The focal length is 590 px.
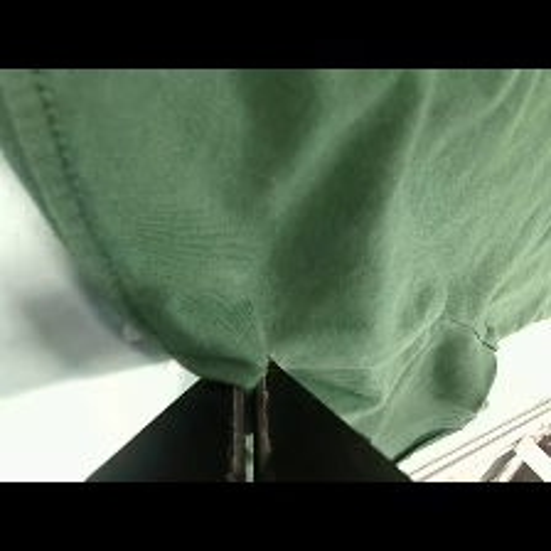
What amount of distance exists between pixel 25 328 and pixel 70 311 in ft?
0.034

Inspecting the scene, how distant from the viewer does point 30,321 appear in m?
0.130

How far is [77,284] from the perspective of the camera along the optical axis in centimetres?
13.3

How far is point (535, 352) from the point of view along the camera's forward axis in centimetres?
42.5

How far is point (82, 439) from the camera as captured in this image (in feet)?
0.536

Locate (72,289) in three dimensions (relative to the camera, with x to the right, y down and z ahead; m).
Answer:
(-0.041, 0.001, 0.132)

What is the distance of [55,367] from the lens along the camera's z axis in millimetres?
143

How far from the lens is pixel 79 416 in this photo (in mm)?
158

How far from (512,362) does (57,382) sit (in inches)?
13.37

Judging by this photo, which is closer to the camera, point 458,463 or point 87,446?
point 87,446

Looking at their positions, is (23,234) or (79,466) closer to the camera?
(23,234)

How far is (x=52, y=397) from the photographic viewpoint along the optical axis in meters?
0.148

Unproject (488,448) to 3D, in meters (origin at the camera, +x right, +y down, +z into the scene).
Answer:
(0.195, 0.138, 0.498)

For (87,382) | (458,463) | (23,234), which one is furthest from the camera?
(458,463)

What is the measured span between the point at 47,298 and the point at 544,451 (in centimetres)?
57.2

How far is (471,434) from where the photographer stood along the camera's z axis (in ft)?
1.450

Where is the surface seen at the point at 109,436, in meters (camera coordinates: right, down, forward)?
(-0.042, 0.044, 0.170)

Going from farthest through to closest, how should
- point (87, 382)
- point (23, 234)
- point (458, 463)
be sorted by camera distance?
point (458, 463) → point (87, 382) → point (23, 234)

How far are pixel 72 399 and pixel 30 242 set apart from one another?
0.050 meters

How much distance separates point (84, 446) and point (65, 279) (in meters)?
0.059

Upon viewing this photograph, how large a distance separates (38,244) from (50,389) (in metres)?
0.042

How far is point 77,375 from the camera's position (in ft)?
0.488
